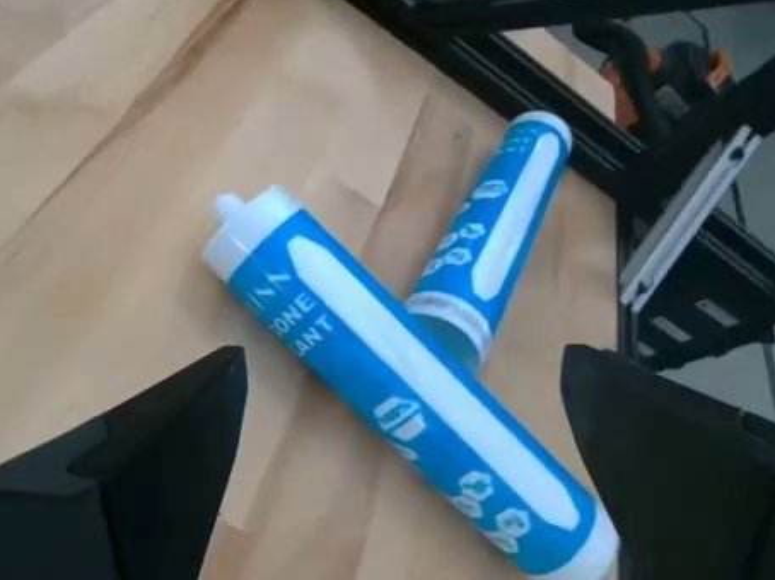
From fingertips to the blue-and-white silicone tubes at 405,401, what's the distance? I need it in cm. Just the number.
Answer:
12.2
